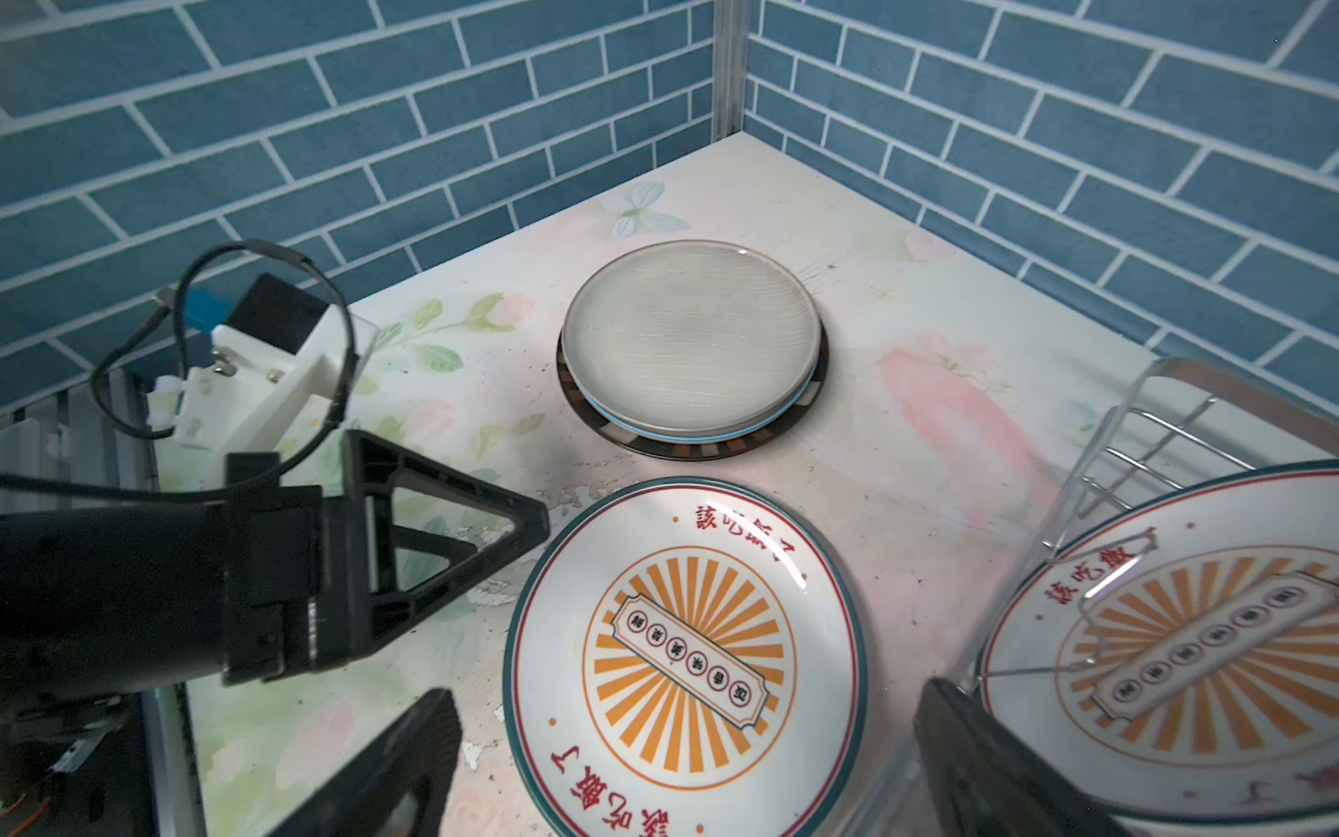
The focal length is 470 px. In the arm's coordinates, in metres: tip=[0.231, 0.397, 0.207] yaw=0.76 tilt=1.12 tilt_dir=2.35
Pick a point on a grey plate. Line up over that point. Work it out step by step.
Grey plate: at (692, 340)
Spot straight below the gripper: (690, 778)
Error right in the image ≈ 0.009 m
Error up in the image ≈ 0.277 m
Image right, in the arm's axes = (cos(yaw), sin(yaw)) = (cos(0.76), sin(0.76)) = (0.725, 0.689)
Image up, in the arm's axes = (-sin(yaw), cos(yaw)) = (-0.689, 0.725)
Move = error right · image right + error up · image up = 0.009 · (0.725, 0.689) + 0.277 · (-0.689, 0.725) = (-0.184, 0.207) m
Goal = tip + move = (0.231, 0.397) + (-0.184, 0.207) = (0.047, 0.604) m
Length of the move = √((-0.184)² + 0.207²) = 0.277 m
Lined up to begin with (within 0.02 m)? 0.277 ≥ 0.02, so no
